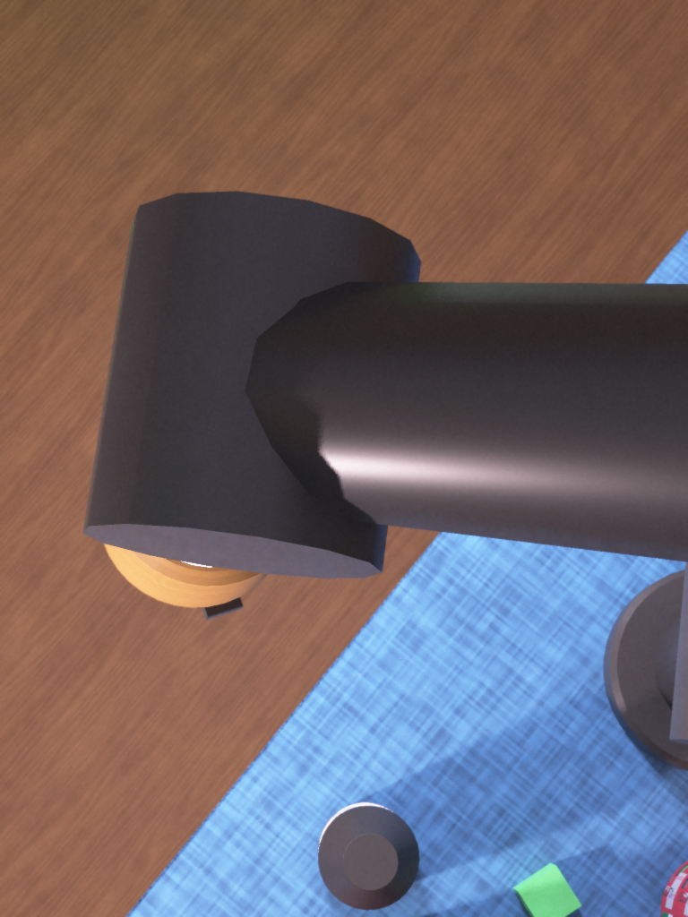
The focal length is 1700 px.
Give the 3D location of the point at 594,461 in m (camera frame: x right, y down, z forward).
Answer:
(0.066, 0.001, 0.446)

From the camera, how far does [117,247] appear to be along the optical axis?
2.147 m

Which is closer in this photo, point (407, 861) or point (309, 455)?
point (309, 455)

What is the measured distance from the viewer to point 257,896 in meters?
1.085

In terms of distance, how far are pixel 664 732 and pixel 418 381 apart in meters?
0.645

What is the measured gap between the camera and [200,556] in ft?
1.920

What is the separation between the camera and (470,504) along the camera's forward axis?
0.483 metres

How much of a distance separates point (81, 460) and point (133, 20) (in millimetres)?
582

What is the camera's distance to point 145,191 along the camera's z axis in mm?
2161

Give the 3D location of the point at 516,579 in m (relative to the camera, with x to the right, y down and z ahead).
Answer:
(0.114, 0.080, 1.123)

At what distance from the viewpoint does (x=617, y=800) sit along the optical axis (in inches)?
43.22

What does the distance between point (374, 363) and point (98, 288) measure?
1.683 meters

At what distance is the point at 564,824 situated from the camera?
109.5cm

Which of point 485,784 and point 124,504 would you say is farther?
point 485,784

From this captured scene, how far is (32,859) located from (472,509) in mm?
1643

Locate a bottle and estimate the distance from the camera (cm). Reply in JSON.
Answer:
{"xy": [367, 856], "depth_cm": 93.2}

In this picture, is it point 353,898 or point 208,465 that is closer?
point 208,465

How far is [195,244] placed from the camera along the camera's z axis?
53.7cm
